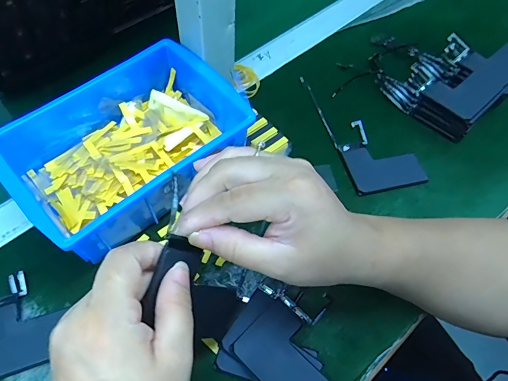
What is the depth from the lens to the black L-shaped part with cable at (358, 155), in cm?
39.2
